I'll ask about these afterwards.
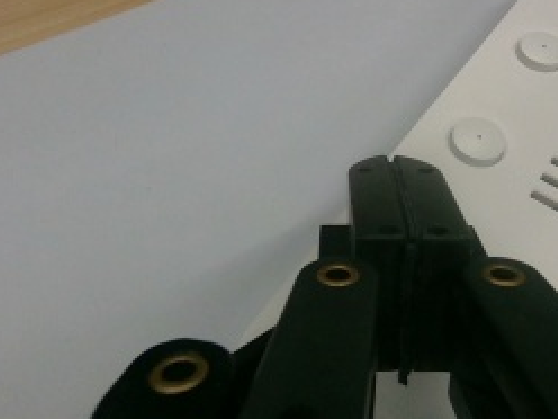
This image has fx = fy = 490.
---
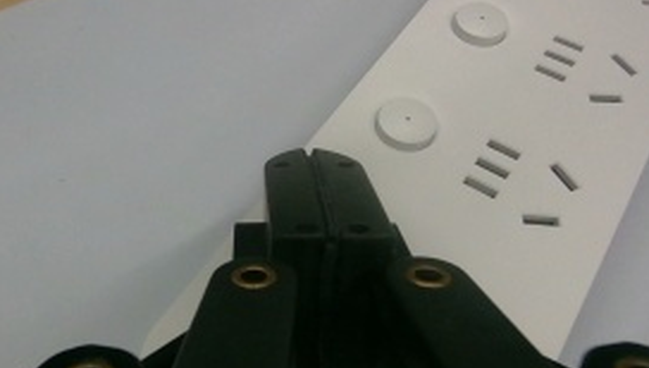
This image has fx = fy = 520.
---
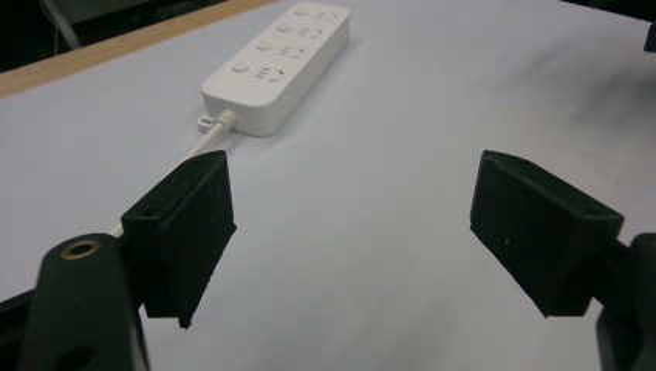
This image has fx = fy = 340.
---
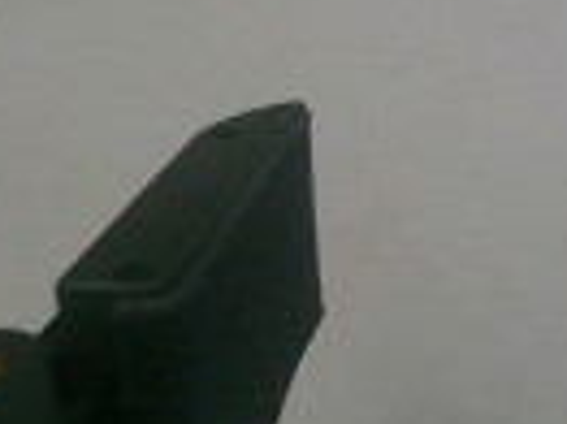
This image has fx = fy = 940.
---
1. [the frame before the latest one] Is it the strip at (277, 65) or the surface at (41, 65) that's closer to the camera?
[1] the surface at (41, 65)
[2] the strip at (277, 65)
[2]
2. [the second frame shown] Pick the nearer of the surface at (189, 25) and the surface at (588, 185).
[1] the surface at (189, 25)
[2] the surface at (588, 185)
[2]
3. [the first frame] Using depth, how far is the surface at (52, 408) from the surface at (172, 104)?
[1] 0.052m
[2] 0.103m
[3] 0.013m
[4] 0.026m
[2]
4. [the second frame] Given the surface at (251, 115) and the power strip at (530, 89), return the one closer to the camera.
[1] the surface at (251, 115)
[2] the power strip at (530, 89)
[2]
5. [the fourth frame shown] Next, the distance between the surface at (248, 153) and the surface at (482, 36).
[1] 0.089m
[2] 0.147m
[2]
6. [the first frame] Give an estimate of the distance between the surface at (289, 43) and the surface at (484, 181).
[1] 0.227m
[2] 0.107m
[2]
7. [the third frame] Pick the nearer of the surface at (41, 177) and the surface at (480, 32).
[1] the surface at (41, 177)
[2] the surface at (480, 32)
[1]
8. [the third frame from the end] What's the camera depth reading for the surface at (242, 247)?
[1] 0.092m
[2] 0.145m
[1]
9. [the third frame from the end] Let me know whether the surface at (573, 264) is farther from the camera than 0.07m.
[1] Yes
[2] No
[1]
